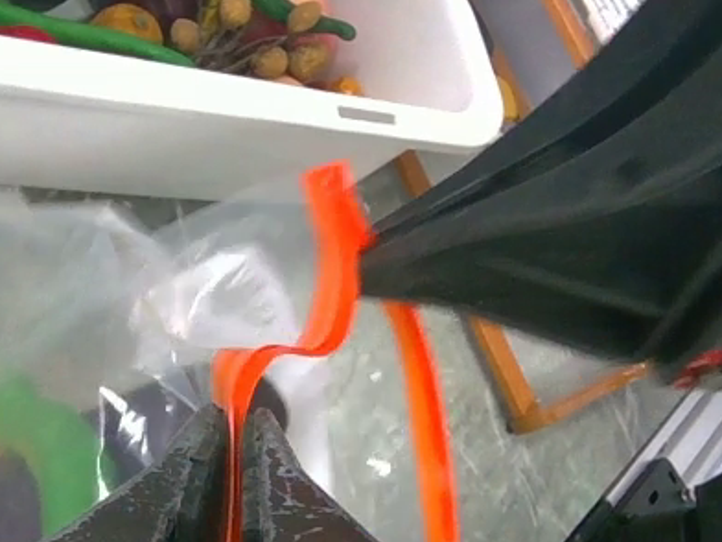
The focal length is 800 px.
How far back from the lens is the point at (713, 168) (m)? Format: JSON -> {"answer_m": 0.164}
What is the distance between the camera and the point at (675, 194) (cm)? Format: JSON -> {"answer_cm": 17.2}
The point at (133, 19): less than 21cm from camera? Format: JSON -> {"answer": false}
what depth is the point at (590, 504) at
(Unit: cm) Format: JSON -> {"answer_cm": 60.7}
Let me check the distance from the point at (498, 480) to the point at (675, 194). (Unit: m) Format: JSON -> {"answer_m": 0.422}
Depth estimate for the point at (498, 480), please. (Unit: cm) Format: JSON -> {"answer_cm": 56.1}
